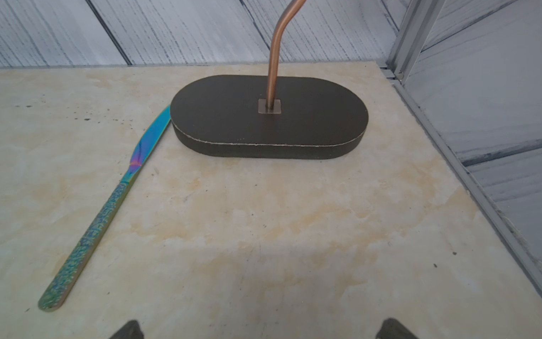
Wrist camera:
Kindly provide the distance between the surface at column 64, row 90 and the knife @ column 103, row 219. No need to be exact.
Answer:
0.20m
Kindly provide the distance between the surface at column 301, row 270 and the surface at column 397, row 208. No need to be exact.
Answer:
0.11m
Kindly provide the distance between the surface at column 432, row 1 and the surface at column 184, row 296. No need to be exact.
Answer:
0.43m
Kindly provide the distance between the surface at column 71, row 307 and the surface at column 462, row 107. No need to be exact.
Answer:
0.44m
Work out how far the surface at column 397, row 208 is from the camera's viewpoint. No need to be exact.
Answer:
0.21m
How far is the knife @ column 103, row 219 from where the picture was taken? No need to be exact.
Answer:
0.19m
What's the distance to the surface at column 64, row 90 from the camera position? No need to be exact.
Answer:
0.29m
